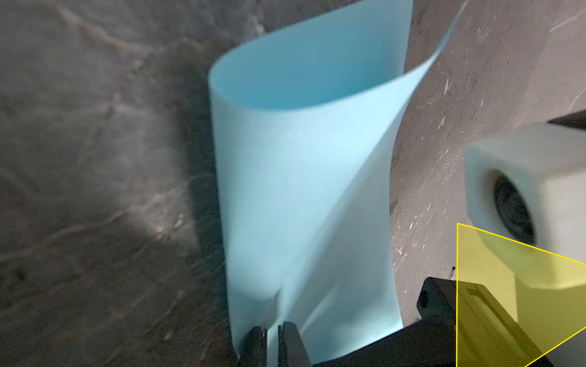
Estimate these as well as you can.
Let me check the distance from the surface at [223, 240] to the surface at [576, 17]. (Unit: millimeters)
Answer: Approx. 737 millimetres
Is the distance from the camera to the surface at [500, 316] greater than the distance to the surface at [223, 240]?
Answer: Yes
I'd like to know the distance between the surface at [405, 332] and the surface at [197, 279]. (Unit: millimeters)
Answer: Approx. 86 millimetres
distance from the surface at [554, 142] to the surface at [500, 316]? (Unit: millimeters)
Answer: Approx. 81 millimetres
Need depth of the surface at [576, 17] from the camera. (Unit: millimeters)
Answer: Approx. 525 millimetres
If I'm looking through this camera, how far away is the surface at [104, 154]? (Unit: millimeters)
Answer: Approx. 42 millimetres
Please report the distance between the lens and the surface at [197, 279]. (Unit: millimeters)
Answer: Approx. 66 millimetres
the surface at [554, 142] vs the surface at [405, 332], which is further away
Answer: The surface at [405, 332]
